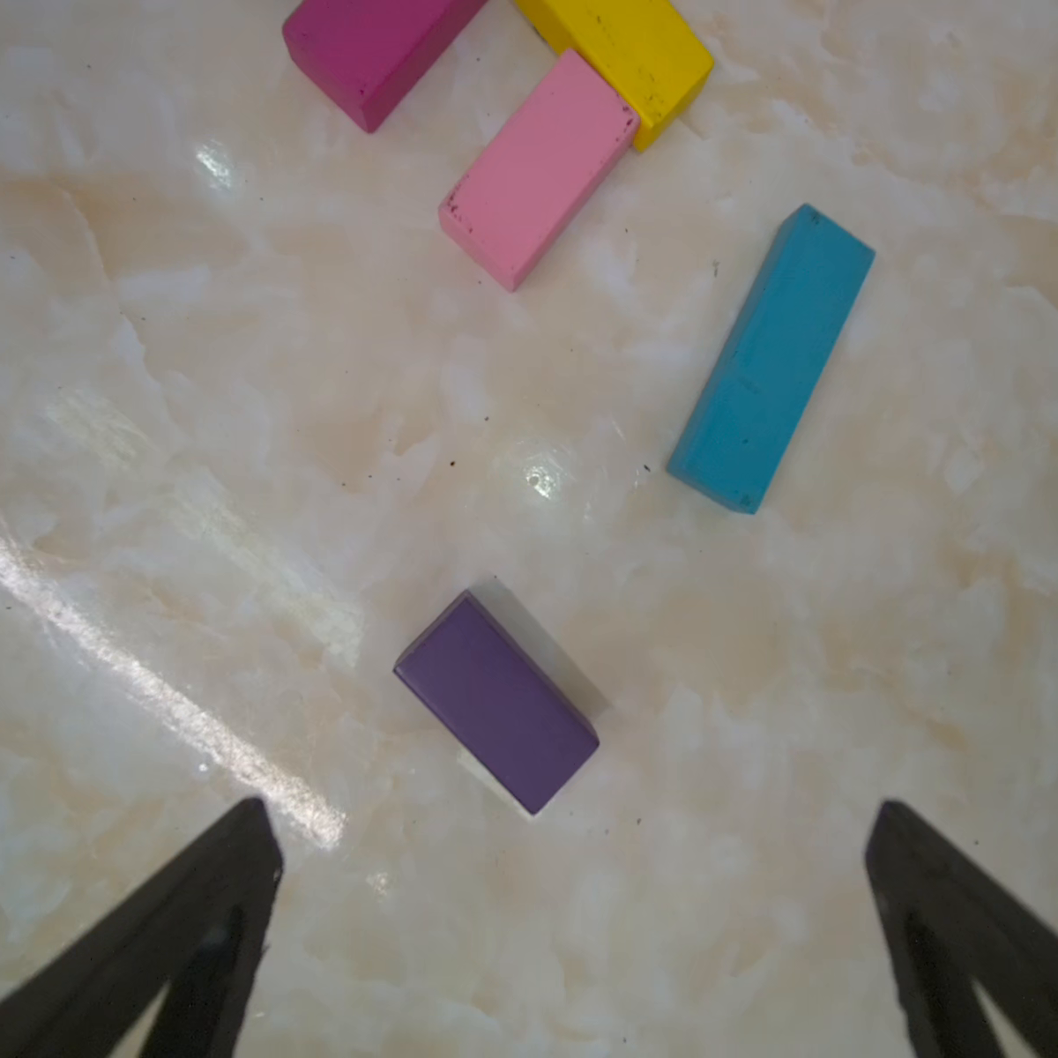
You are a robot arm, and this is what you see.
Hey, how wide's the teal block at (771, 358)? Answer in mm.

33 mm

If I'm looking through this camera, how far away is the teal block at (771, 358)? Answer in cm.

19.1 cm

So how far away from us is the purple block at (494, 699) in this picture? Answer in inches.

7.1 in

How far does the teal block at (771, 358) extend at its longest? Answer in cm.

9.4 cm

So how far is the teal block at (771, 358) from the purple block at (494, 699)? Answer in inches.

5.2 in

